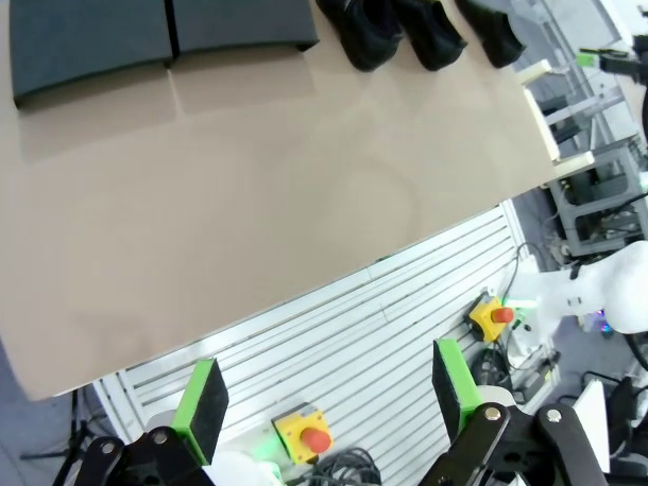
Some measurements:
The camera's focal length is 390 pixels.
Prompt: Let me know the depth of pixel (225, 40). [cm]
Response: 45.7

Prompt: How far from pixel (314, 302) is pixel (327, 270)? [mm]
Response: 150

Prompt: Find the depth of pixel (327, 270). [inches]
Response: 21.5

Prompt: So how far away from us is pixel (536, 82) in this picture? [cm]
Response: 259.1

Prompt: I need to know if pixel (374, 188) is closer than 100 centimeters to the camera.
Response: Yes.

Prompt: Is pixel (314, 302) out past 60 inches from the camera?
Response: No.

